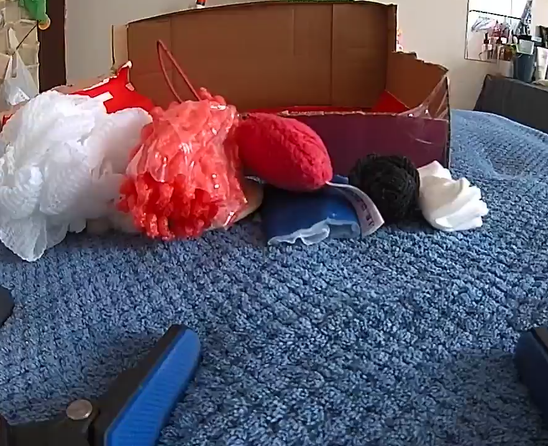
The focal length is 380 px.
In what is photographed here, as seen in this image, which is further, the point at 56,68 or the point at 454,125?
the point at 56,68

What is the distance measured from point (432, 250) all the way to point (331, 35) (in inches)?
14.45

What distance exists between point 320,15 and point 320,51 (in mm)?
48

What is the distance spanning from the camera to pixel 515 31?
3.898ft

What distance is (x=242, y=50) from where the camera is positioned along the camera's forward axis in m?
0.45

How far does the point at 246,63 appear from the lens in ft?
1.50

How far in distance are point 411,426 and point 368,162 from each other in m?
0.13

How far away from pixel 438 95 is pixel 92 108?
19.0 cm

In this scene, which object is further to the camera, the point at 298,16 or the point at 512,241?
the point at 298,16

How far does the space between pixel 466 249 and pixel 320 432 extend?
109mm

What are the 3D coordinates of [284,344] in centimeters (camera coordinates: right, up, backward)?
(0.2, -3.6, -11.0)

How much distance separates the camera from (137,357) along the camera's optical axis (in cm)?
10.8

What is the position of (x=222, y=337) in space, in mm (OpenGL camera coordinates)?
(-17, -36, -116)

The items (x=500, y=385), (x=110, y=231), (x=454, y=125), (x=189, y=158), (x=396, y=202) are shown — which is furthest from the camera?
(x=454, y=125)

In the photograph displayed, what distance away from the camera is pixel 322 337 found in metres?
0.11

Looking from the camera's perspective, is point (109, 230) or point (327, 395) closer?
point (327, 395)

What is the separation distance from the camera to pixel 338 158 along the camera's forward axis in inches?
9.17

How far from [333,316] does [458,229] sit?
0.09 metres

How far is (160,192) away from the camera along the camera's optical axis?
0.463 ft

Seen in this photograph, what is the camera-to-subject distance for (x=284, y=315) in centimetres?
12.3

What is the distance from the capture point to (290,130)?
0.536 ft

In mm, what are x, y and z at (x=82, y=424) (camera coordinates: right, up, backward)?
(-42, -40, -64)

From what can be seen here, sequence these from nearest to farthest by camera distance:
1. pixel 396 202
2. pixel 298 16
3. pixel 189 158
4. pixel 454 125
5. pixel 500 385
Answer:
pixel 500 385, pixel 189 158, pixel 396 202, pixel 454 125, pixel 298 16
